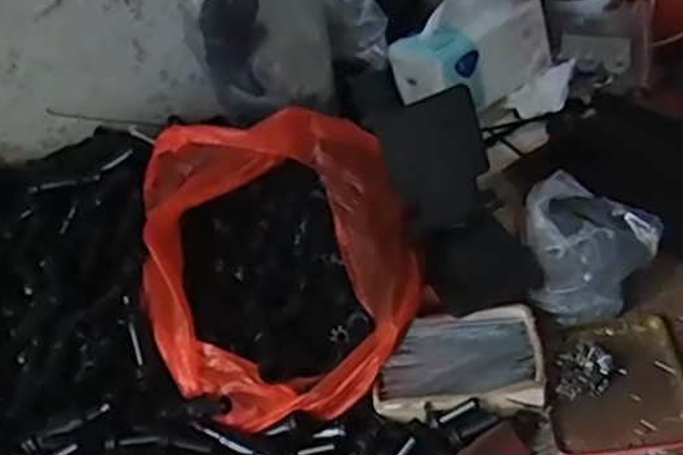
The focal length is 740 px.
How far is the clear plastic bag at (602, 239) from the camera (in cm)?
61.4
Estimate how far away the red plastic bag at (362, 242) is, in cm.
57.6
